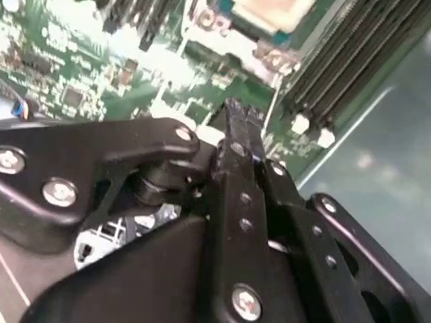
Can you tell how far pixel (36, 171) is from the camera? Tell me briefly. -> 0.070 m or so.
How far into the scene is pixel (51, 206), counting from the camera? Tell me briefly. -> Pixel (51, 206) sits about 0.065 m away.
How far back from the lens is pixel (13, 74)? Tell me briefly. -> Around 0.220 m.
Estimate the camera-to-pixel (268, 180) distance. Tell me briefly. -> I'd say 0.119 m.
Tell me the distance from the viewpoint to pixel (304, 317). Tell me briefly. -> It's roughly 0.076 m from the lens.
